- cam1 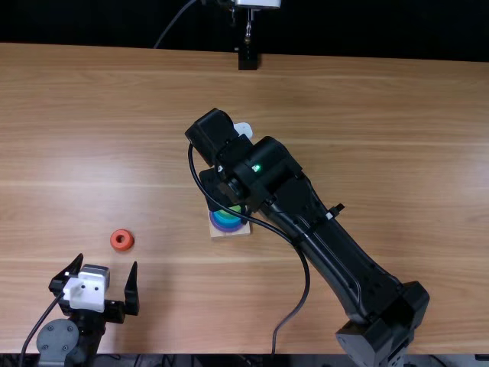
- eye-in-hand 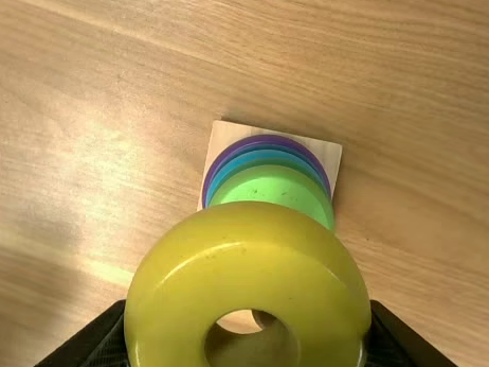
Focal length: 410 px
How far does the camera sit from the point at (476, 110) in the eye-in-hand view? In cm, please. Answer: 26.9
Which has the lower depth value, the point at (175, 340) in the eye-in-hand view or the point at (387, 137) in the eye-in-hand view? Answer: point at (175, 340) in the eye-in-hand view
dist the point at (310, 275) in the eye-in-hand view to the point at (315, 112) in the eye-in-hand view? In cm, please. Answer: 21.3
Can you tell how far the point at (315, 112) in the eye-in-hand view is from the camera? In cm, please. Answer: 27.3
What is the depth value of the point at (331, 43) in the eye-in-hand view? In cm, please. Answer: 26.6
